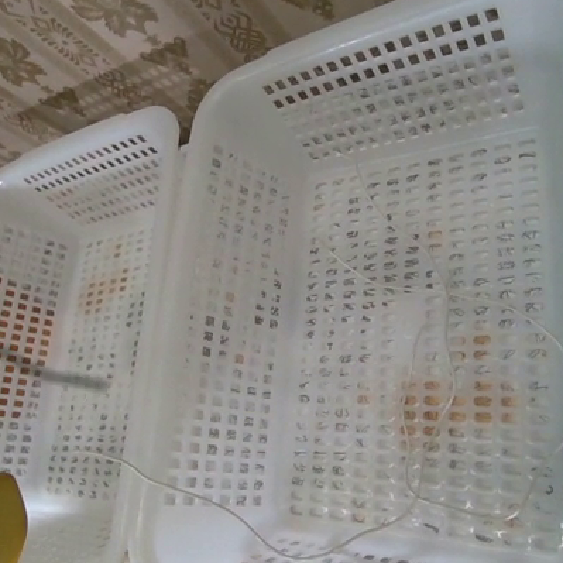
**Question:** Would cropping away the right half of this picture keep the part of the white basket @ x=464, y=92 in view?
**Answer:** No

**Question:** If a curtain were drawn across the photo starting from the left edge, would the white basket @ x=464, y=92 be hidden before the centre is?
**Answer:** No

